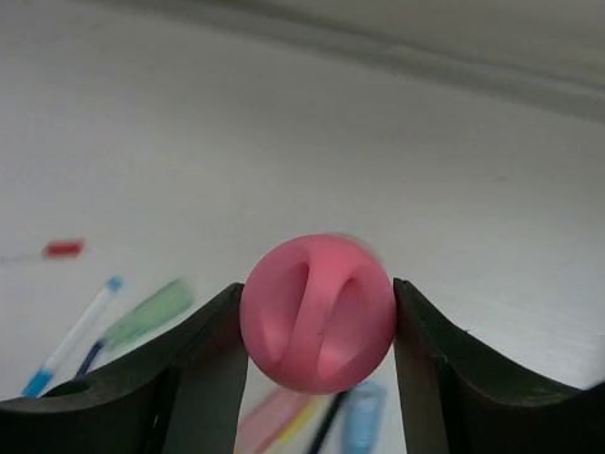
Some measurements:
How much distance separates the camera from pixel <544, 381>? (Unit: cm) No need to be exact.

Close to 7 cm.

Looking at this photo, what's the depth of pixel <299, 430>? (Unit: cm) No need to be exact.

About 39 cm from the camera.

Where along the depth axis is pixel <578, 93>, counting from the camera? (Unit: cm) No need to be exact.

It's roughly 45 cm from the lens.

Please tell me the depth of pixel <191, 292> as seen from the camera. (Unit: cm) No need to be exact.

About 43 cm.

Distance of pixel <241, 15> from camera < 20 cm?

no

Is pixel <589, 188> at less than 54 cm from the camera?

yes

